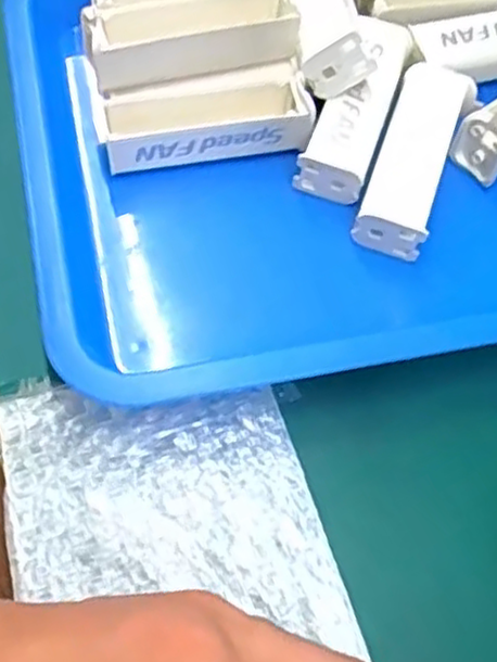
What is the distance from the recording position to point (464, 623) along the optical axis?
34.2 centimetres

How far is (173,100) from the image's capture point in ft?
1.246

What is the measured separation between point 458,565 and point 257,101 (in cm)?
23.7

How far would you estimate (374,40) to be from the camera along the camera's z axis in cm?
41.1

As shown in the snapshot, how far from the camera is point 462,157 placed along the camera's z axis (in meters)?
0.405

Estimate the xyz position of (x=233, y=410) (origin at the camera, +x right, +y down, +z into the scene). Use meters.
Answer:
(-0.006, 0.034, 0.337)

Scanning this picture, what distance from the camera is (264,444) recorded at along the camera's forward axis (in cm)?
33.1

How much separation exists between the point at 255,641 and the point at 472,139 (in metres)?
0.269

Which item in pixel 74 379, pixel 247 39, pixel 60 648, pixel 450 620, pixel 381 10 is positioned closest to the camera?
pixel 60 648

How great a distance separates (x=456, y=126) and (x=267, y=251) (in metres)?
0.113

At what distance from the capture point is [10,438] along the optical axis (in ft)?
1.060

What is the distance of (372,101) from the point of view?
0.395m

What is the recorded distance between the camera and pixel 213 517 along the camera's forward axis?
12.38 inches

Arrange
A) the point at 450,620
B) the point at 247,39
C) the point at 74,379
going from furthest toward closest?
the point at 247,39, the point at 450,620, the point at 74,379

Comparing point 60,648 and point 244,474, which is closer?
point 60,648

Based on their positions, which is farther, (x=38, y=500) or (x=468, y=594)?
(x=468, y=594)

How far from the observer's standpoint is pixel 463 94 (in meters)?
0.402

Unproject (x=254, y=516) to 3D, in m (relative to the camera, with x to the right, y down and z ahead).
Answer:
(0.002, 0.075, 0.316)

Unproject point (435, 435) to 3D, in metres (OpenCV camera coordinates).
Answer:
(0.084, 0.047, 0.353)

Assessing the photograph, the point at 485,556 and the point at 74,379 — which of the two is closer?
the point at 74,379

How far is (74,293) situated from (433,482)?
0.181 metres

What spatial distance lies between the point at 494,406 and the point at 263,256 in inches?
5.37

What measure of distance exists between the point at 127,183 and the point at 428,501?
209 mm
